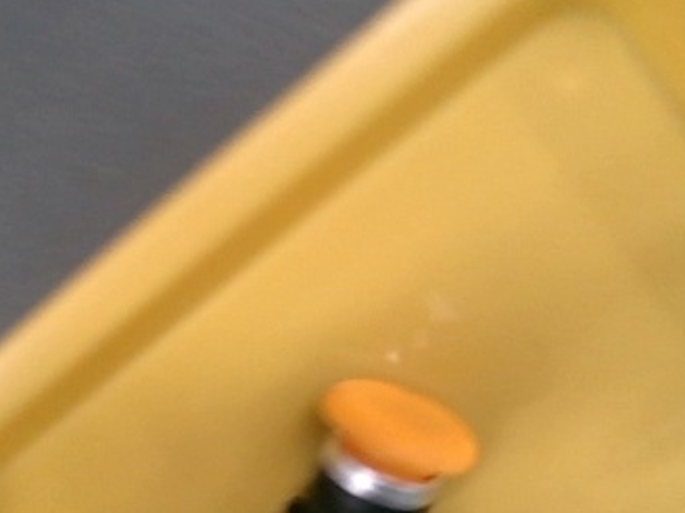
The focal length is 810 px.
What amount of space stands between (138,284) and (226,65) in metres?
0.062

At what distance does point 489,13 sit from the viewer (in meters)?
0.193

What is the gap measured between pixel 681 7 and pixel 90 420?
179 millimetres

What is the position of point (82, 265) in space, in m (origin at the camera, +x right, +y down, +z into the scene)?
(-0.071, 0.002, 0.216)

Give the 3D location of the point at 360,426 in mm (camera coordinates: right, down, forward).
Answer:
(4, 42, 199)

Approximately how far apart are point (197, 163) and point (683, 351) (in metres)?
0.139

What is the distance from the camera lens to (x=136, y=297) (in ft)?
0.637

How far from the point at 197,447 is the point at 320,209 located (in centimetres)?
7.4

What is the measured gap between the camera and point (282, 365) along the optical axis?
0.219 meters

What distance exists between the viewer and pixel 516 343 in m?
0.222

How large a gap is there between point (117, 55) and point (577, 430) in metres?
0.159

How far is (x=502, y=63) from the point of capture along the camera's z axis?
0.213 m

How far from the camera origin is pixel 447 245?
0.715 feet

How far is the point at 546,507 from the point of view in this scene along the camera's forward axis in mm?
228

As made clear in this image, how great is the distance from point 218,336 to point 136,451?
41 mm

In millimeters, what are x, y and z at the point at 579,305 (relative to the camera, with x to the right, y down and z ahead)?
(62, 13, 222)

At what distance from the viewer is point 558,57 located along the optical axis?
21.4 centimetres

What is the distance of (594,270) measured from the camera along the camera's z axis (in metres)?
0.221
